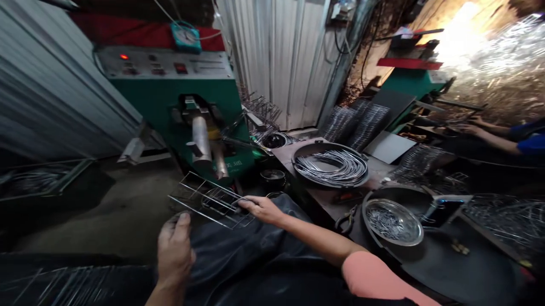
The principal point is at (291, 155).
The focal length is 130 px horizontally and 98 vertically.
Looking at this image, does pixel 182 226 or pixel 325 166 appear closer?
pixel 182 226

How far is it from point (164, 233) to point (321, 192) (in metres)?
0.55

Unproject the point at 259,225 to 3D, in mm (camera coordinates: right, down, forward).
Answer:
(-116, 338, 489)

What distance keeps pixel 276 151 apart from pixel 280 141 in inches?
14.66

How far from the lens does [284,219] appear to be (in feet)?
0.98

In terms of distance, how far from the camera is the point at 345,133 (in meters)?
1.70

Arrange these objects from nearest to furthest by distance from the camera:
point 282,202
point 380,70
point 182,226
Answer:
point 182,226 < point 282,202 < point 380,70

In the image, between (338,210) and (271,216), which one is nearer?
(271,216)

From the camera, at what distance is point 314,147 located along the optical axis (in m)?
0.79

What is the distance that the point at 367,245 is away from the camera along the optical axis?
0.50m

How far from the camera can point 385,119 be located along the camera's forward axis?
4.458ft

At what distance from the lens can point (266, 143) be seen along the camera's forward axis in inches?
55.81

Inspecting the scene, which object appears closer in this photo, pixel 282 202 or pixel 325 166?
pixel 282 202

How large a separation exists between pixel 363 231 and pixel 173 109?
3.052 feet

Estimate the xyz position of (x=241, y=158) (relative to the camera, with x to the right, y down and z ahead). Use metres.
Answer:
(-0.336, 0.023, 0.905)

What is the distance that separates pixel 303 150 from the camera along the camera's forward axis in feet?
2.55

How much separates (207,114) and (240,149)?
0.31 m

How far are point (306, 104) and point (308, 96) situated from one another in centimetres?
9.9

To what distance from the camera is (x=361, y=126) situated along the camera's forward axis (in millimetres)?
1473

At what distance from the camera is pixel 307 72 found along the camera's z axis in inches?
47.67

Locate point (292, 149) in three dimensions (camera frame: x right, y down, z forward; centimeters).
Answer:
(0.6, -5.4, 84.4)

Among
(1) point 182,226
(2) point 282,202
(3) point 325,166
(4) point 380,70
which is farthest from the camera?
(4) point 380,70

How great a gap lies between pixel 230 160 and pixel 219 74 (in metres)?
0.59
